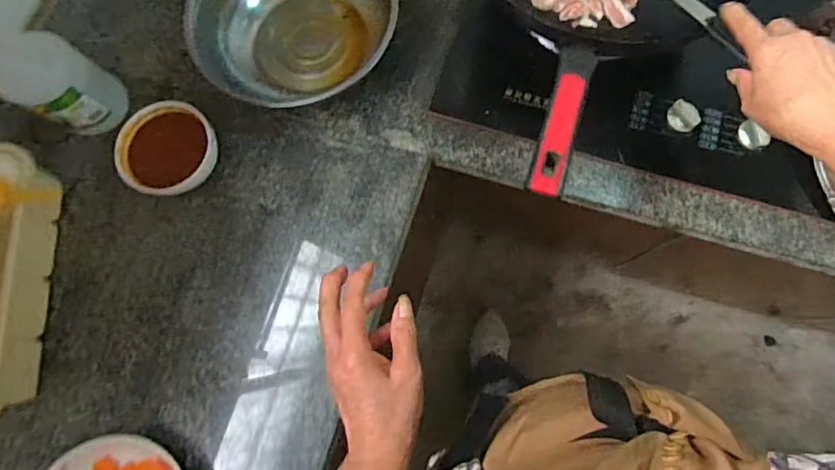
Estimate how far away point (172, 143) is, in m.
0.642
